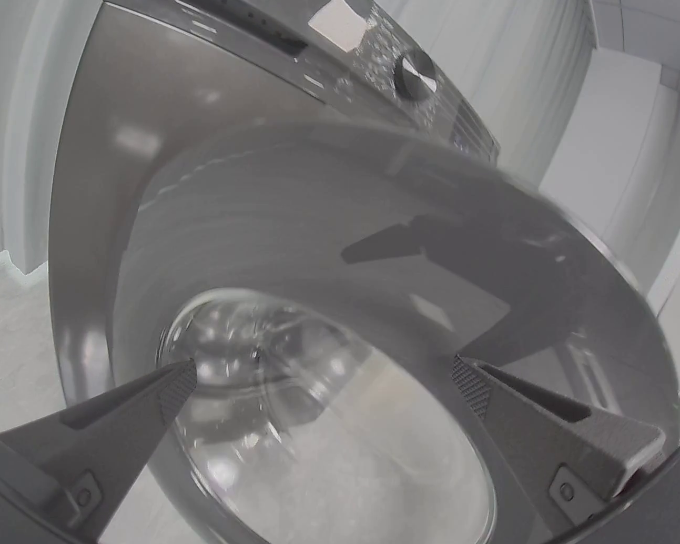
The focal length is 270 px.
### Check: pixel [93, 294] nearer than 14cm to camera?
[A] Yes
[B] No
[B]

### What is the distance between the camera and pixel [329, 50]?
[A] 19.0cm
[B] 40.7cm
[A]

### Depth reading at pixel [503, 86]?
[A] 107.8cm
[B] 237.0cm
[A]

